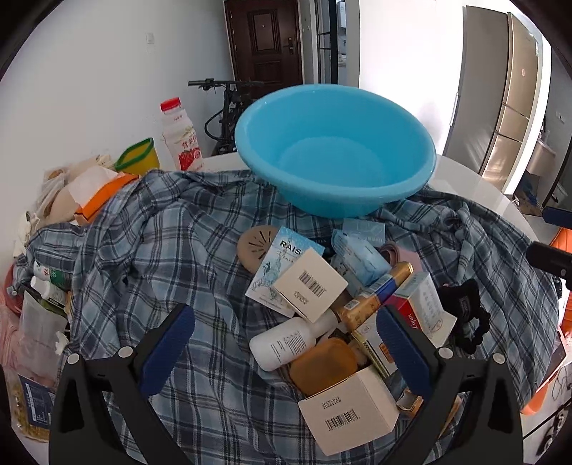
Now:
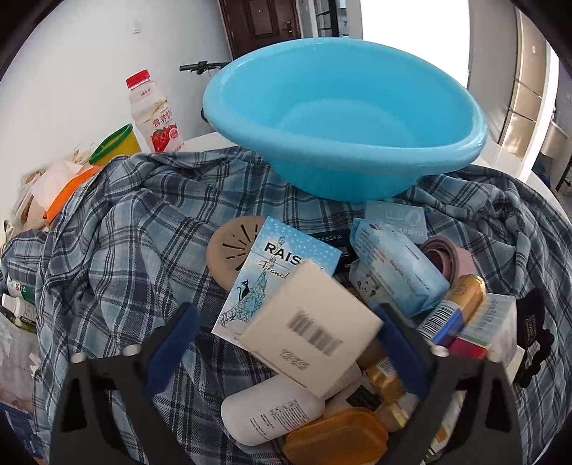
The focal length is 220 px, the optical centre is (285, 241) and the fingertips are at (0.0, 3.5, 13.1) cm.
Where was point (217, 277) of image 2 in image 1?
[245, 263]
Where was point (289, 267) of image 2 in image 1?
[294, 255]
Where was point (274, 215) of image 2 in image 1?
[282, 225]
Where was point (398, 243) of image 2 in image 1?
[361, 244]
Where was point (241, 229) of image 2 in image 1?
[259, 234]
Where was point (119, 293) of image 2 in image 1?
[168, 274]
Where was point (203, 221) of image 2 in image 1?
[230, 227]
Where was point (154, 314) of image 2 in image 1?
[197, 289]
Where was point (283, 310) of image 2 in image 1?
[294, 271]
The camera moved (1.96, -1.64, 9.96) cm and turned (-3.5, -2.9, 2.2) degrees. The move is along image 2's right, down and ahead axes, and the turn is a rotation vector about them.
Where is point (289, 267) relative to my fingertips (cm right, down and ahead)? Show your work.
Same point in image 1: (294, 255)
Lens distortion: small
Without the rotation = (294, 255) rotated by (3.5, 2.9, -2.2) degrees = (305, 241)
Parallax in y = 241 - 267 = -26 px
Pixels from centre = 241 - 241 = 0 px
Depth = (focal length × move down - pixels from centre × move ahead) / parallax = (220 × (-1.64) - 0 × 9.96) / (-26) = (-360.8 - 0) / (-26) = -360.8 / (-26) = 13.9 cm
Right of the camera = (x - centre x) × depth / focal length = (289 - 285) × 13.9 / 220 = 0.3 cm
Down from the camera = (y - centre y) × depth / focal length = (267 - 241) × 13.9 / 220 = 1.6 cm
Offset = (right, down, depth) - fingertips = (0.3, 1.6, 13.9) - (0.0, 3.5, 13.1) = (0.3, -1.9, 0.8) cm
Is that point where the fingertips would close? maybe
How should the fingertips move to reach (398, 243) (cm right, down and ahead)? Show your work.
Same point in image 1: (361, 244)
Lens distortion: too large to triangulate
Depth by eye ≈ 13.8 cm
Right of the camera ≈ 7.8 cm
Down from the camera ≈ 0.1 cm
Offset = (right, down, depth) - fingertips = (7.8, 0.1, 13.8) - (0.0, 3.5, 13.1) = (7.8, -3.4, 0.7) cm
Is that point where the fingertips would close? no
